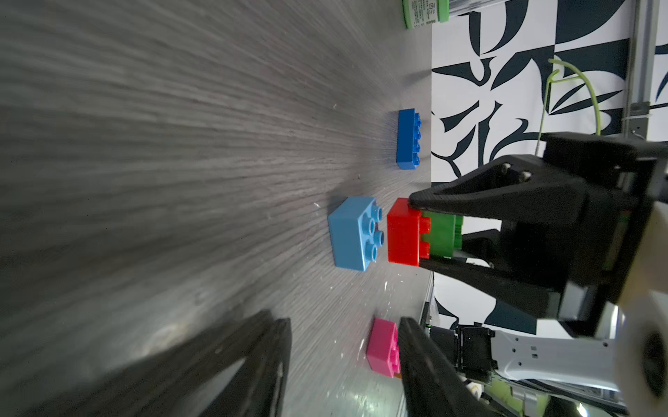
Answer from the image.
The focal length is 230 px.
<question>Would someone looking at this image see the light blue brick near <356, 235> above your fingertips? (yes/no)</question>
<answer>Yes.</answer>
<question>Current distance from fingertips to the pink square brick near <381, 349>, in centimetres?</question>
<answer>12.0 centimetres.</answer>
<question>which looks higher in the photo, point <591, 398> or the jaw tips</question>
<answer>The jaw tips.</answer>
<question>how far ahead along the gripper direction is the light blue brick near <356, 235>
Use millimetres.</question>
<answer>42 millimetres.</answer>
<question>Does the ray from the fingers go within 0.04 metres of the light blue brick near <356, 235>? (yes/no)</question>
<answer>Yes.</answer>
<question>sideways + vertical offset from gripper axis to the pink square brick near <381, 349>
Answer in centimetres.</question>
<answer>3.5 centimetres to the right / 10.0 centimetres down.</answer>
